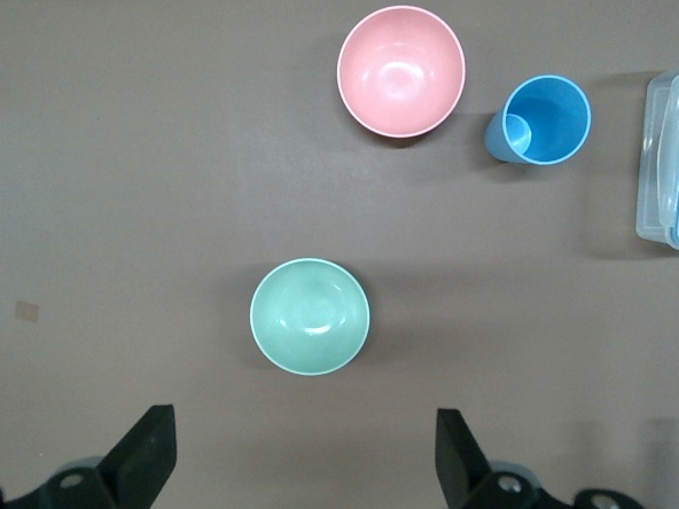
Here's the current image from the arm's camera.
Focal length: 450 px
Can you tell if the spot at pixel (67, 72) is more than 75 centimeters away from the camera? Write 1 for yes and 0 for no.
0
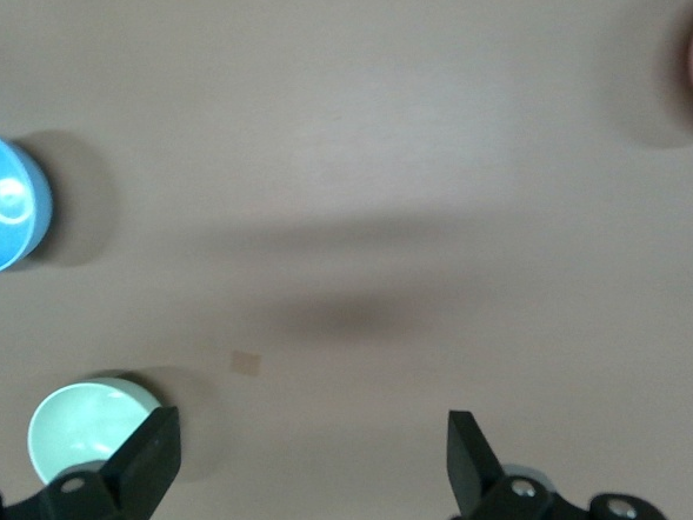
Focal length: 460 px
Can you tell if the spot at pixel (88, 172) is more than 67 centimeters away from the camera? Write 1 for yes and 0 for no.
0
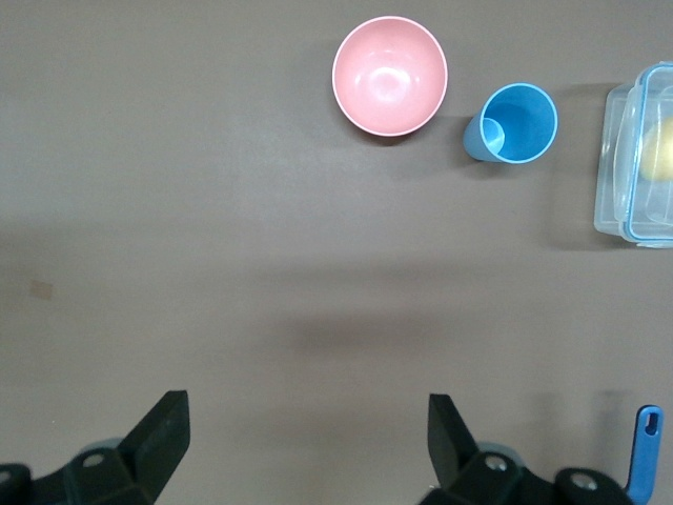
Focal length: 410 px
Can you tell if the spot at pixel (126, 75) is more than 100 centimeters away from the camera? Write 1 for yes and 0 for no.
0
